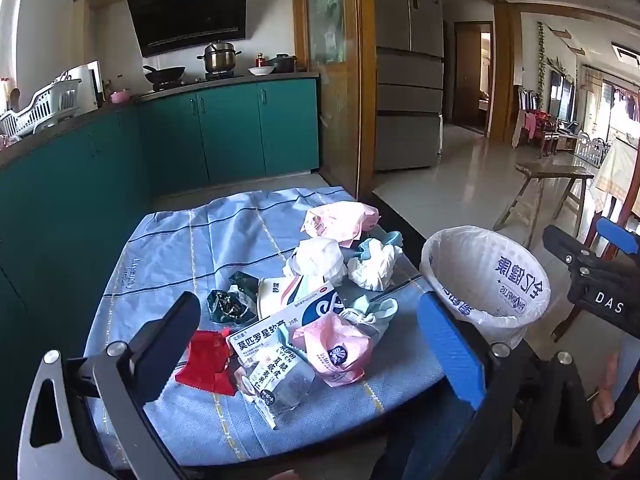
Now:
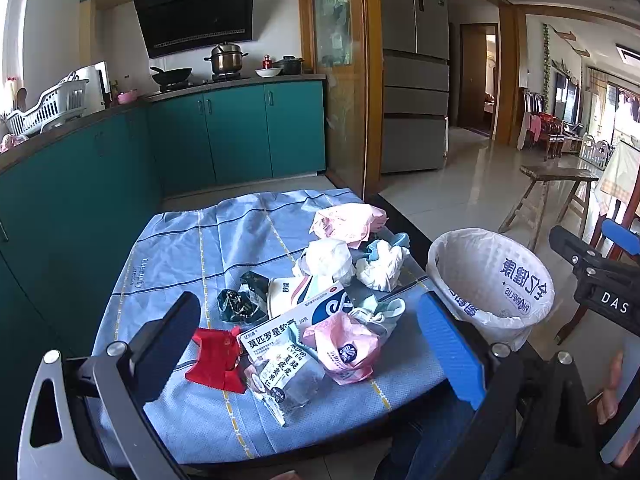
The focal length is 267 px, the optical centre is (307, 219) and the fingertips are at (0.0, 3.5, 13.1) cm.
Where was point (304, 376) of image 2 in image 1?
[294, 378]
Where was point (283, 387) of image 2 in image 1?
[272, 389]
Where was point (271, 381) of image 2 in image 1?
[260, 384]
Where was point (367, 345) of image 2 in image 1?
[358, 346]
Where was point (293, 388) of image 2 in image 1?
[284, 390]
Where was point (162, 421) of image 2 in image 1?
[155, 423]
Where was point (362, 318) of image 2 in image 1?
[353, 319]
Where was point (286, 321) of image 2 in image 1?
[276, 322]
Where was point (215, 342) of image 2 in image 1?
[204, 343]
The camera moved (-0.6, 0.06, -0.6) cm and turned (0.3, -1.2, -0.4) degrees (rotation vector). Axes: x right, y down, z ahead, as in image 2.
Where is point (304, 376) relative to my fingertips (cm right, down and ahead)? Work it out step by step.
Same point in image 1: (294, 378)
Lens distortion: too large to triangulate
Depth by eye ≈ 22.2 cm
Right of the camera ≈ -0.3 cm
Down from the camera ≈ 14.9 cm
Offset = (right, down, depth) - fingertips = (-0.3, 14.9, 22.2) - (0.0, 3.5, 13.1) = (-0.3, 11.4, 9.1) cm
Would closing now pinch that exact spot? no
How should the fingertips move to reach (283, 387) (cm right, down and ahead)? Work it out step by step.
Same point in image 1: (272, 389)
Lens distortion: too large to triangulate
Depth by eye ≈ 21.8 cm
Right of the camera ≈ -2.4 cm
Down from the camera ≈ 16.0 cm
Offset = (right, down, depth) - fingertips = (-2.4, 16.0, 21.8) - (0.0, 3.5, 13.1) = (-2.4, 12.5, 8.7) cm
Would closing now pinch that exact spot? no
